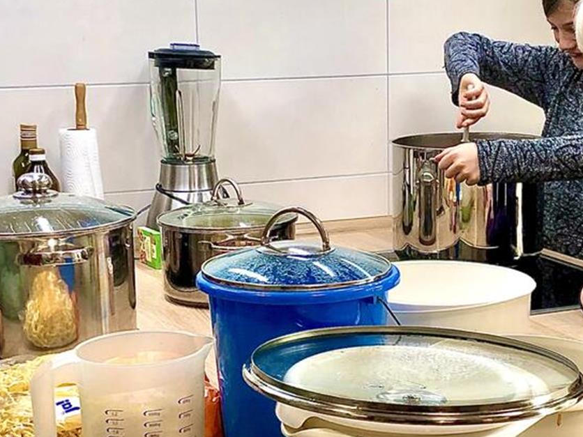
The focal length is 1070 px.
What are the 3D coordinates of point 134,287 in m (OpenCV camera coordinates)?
(-0.18, 0.08, 1.27)

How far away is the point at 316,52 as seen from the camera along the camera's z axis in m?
2.16

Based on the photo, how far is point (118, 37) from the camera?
204cm

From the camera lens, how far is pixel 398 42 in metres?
2.23

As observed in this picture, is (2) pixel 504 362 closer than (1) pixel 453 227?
Yes

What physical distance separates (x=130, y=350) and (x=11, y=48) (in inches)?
46.8

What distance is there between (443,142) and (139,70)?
0.59 meters

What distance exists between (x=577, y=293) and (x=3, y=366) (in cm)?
96

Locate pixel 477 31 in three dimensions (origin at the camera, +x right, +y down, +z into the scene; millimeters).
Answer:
(395, -399, 2277)

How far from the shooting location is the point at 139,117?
2075 millimetres

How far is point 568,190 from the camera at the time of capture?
1869 mm

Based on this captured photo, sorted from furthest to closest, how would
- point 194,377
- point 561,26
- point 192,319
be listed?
point 561,26 → point 192,319 → point 194,377

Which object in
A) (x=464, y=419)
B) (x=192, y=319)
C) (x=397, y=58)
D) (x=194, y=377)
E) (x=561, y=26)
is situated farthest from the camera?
(x=397, y=58)

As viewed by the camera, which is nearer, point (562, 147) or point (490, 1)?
point (562, 147)

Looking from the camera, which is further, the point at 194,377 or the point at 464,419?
the point at 194,377

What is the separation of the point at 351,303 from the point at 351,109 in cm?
137

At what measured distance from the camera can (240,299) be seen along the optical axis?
882mm

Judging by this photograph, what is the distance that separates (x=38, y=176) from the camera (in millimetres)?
1228

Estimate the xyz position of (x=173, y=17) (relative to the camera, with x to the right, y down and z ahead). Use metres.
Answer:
(-0.22, -0.38, 2.07)

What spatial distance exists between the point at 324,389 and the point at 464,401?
10 cm

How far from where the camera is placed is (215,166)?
81.7 inches

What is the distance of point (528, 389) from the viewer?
718 mm

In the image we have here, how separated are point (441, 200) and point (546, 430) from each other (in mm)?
818
